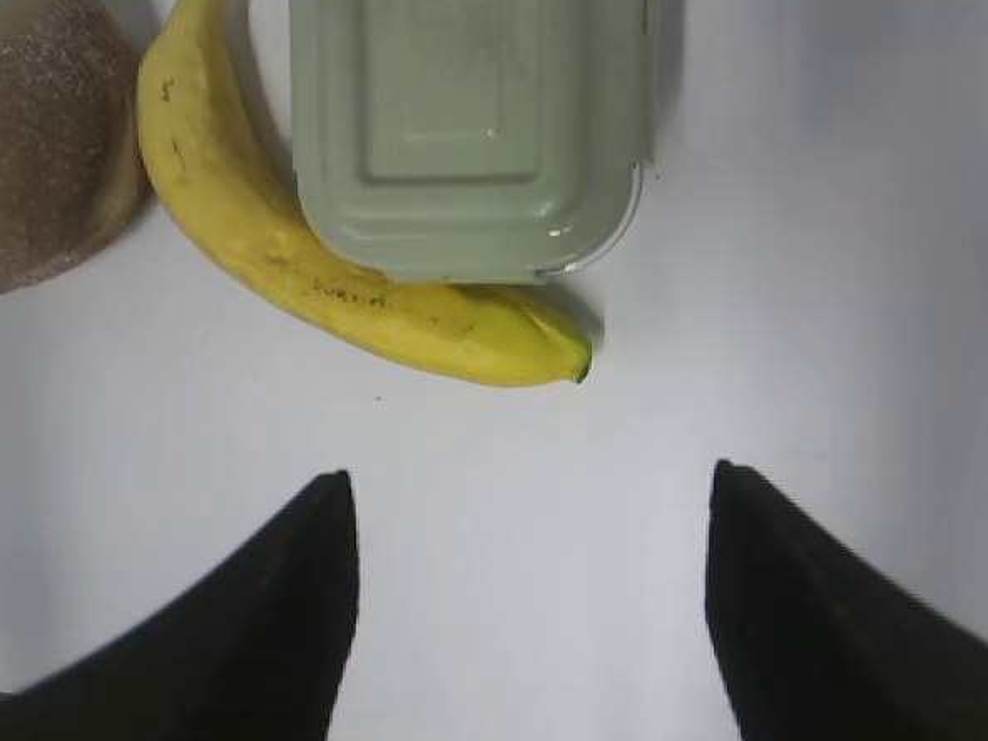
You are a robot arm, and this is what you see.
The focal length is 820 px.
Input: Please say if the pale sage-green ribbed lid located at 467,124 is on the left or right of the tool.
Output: Left.
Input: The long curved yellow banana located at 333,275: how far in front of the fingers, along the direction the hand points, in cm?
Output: 15.5 cm.
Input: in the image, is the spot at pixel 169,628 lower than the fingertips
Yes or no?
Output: Yes.
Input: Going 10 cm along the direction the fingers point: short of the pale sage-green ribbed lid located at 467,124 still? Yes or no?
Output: Yes.
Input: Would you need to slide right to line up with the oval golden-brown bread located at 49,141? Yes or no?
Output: No.
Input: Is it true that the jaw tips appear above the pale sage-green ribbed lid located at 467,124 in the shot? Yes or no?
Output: No.
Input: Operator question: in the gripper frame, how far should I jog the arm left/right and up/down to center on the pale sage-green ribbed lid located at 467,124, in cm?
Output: Left: 1.4 cm, up: 3.7 cm.
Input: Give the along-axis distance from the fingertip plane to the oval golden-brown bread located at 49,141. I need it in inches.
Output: 7.1 in.
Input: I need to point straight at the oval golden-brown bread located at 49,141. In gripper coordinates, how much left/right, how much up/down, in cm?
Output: Left: 15.4 cm, up: 2.4 cm.
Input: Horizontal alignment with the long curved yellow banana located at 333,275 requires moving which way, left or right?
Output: Left.
